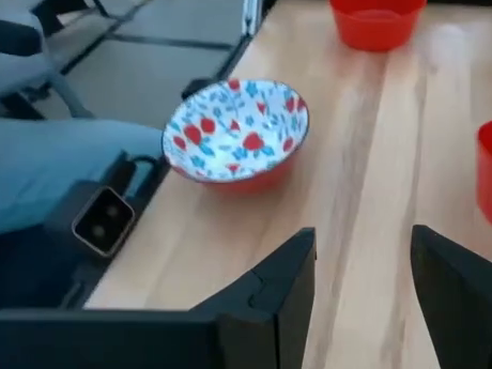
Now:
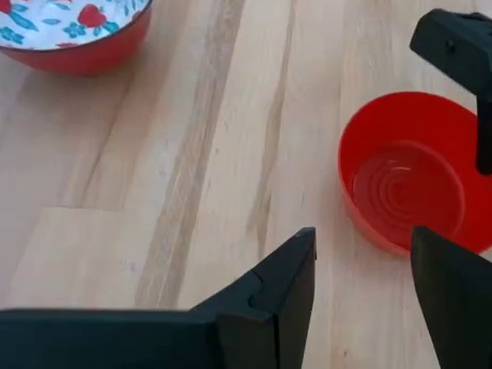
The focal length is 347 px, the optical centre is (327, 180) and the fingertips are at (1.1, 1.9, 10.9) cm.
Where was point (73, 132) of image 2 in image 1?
[232, 239]
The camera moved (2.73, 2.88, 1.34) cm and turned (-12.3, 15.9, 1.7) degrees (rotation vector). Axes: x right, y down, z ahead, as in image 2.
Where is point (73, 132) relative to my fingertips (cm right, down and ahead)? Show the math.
In image 1: (232, 239)
Lens distortion: too large to triangulate
Estimated depth ~ 23.8 cm
Right of the camera ~ -17.6 cm
Down from the camera ~ -3.4 cm
Offset = (right, down, depth) - fingertips = (-17.6, -3.4, 23.8) - (1.1, 1.9, 10.9) = (-18.7, -5.3, 12.9) cm
Is that point where the fingertips would close? no
